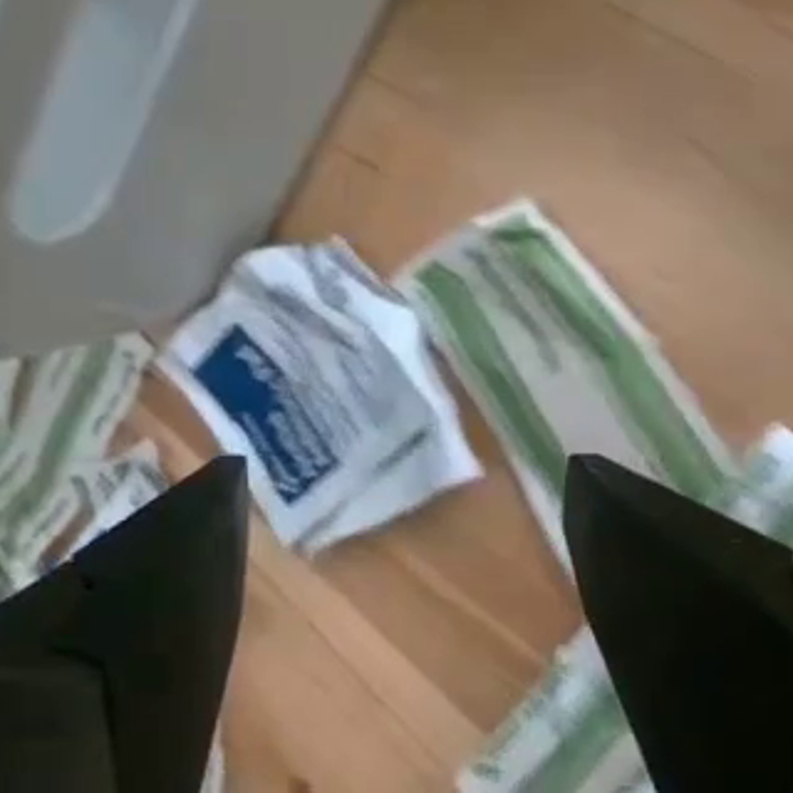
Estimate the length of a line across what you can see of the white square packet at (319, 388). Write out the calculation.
Physical size ≈ 6.5 cm
Edges: (233, 265), (407, 512)
Size in pixels = √((407 - 233)² + (512 - 265)²) = 302 px
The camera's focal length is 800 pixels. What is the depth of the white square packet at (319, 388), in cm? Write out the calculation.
Distance from the camera = focal length × physical size / size in pixels = 800 × 6.5 / 302 = 17.2 cm
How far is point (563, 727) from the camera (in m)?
0.14
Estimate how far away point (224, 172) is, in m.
0.15
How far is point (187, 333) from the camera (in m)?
0.19
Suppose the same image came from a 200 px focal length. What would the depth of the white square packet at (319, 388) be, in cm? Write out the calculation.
Distance from the camera = focal length × physical size / size in pixels = 200 × 6.5 / 302 = 4.3 cm
